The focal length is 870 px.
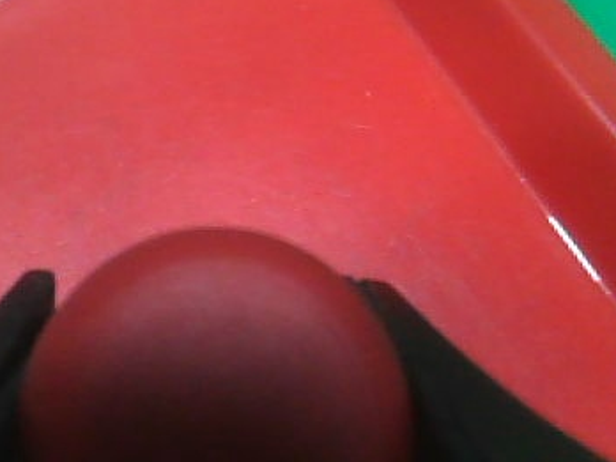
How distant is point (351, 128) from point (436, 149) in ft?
0.076

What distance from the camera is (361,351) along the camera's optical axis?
0.094m

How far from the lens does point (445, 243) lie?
230 millimetres

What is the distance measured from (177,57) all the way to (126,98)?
0.019 m

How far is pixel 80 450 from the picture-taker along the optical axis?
8.7 cm

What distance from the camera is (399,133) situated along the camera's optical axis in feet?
0.783

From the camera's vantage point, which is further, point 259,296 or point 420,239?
point 420,239

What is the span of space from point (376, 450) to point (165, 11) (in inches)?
7.17

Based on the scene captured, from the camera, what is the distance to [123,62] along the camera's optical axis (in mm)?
238

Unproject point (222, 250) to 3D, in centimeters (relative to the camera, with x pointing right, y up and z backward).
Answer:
(-0.9, -0.2, -9.6)

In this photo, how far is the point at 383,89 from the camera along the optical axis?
243mm

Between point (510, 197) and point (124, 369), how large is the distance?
164 millimetres

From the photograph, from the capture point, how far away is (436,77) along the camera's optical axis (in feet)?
0.794

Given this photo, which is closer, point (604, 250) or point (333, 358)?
point (333, 358)

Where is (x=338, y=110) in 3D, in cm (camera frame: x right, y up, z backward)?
(0.9, 3.3, -24.0)

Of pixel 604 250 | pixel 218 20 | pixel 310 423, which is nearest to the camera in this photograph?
pixel 310 423

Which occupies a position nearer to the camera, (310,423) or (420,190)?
(310,423)

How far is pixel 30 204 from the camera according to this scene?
222 mm

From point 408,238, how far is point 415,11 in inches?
2.50

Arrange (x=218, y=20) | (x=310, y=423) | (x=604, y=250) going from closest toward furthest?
(x=310, y=423), (x=604, y=250), (x=218, y=20)

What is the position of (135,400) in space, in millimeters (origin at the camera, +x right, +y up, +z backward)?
(-17, -17, -88)

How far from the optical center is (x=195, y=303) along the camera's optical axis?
92 mm

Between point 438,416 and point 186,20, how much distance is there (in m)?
0.180
